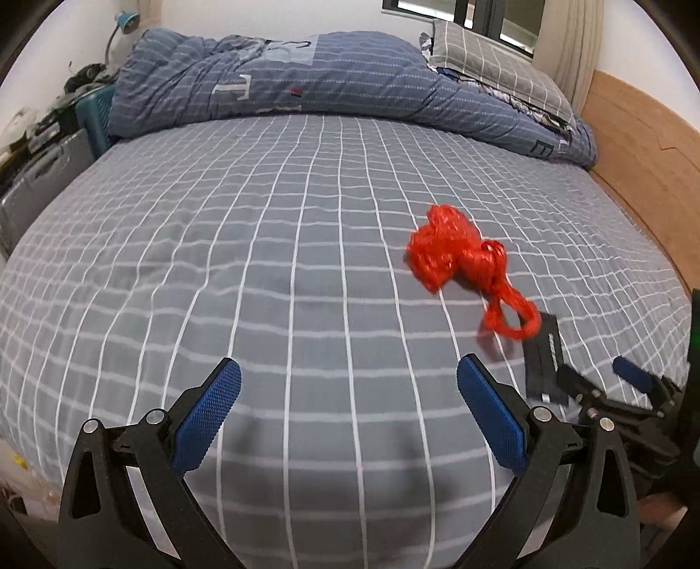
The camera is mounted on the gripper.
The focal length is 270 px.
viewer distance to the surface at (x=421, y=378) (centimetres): 20
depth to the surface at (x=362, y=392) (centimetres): 19
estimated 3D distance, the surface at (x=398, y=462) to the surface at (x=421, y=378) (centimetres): 7
